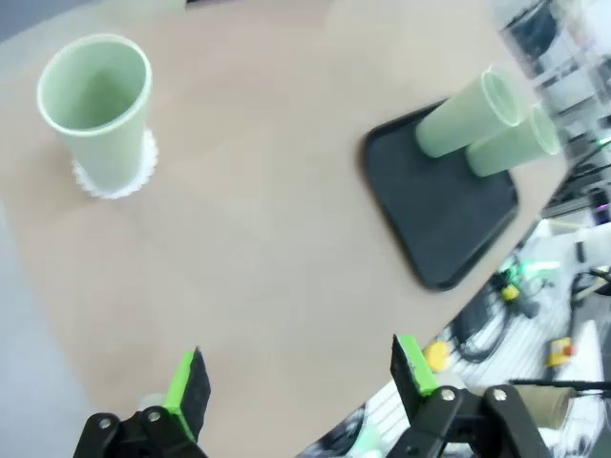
* **the surface at (15, 183) camera distance:** 11.3 inches
* **the surface at (469, 307) camera distance:** 27.1 inches
* **lens-to-surface at (414, 38) distance:** 22.8 inches
* **camera-to-surface at (465, 364) distance:** 26.7 inches
* **extra depth of the surface at (435, 188) over the surface at (297, 260):** 4.3 inches
